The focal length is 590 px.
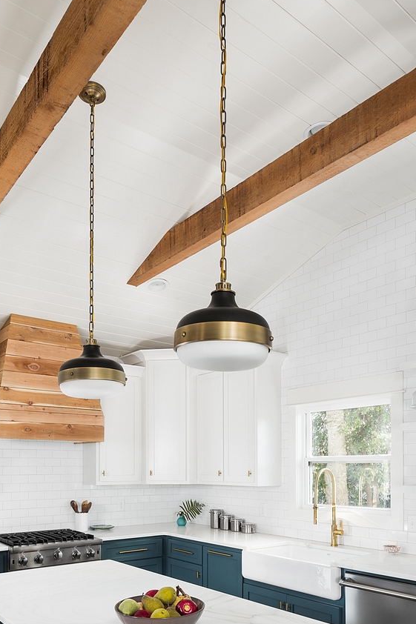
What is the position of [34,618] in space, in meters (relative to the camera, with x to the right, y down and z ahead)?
(-0.72, 1.27, 2.40)

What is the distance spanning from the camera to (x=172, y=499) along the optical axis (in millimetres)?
6131

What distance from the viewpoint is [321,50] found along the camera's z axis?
304 cm

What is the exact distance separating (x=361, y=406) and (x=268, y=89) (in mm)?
2529

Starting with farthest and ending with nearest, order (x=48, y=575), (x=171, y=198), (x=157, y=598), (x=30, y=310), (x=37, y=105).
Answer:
(x=30, y=310) > (x=171, y=198) > (x=48, y=575) > (x=37, y=105) > (x=157, y=598)

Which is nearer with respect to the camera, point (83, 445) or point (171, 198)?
point (171, 198)

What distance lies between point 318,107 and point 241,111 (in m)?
0.45

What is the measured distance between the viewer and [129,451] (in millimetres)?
5542

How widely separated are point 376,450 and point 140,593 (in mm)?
2364

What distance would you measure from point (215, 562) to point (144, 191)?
2.99 metres

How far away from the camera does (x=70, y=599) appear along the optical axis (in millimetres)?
2705

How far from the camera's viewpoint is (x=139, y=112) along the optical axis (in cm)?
349

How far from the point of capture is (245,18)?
2870mm

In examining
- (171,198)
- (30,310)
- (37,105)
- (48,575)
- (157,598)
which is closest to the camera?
(157,598)

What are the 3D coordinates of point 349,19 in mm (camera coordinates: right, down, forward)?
(674, -1390, 2851)

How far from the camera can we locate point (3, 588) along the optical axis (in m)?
2.92

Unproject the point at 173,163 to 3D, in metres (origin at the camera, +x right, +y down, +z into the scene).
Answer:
(-0.23, -0.98, 3.94)

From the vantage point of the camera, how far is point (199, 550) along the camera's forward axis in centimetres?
493

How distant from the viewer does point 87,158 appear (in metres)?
3.74

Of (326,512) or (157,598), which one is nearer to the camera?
(157,598)

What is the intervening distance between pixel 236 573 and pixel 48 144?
3.41 m

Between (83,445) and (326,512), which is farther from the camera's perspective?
(83,445)

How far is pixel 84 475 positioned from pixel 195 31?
405 cm
